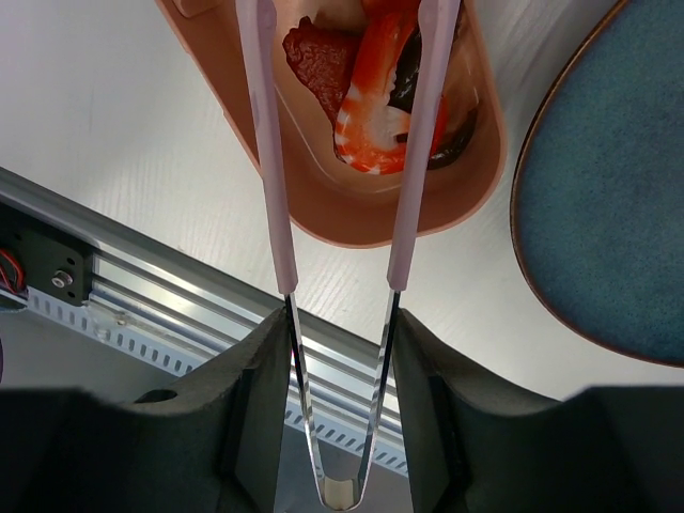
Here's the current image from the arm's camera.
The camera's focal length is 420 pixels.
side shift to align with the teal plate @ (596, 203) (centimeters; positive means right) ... 11.8
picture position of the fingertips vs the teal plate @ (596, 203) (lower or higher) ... lower
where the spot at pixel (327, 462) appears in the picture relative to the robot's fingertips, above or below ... below
